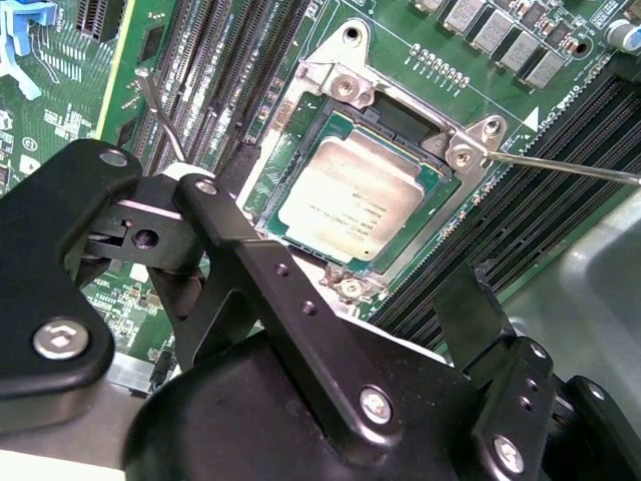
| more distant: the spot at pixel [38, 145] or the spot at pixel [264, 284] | the spot at pixel [38, 145] |
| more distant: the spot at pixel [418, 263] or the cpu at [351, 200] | the spot at pixel [418, 263] |
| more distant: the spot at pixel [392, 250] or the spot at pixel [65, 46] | the spot at pixel [392, 250] |
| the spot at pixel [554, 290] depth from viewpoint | 6 inches |
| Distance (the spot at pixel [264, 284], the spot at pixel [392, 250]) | 4 inches |
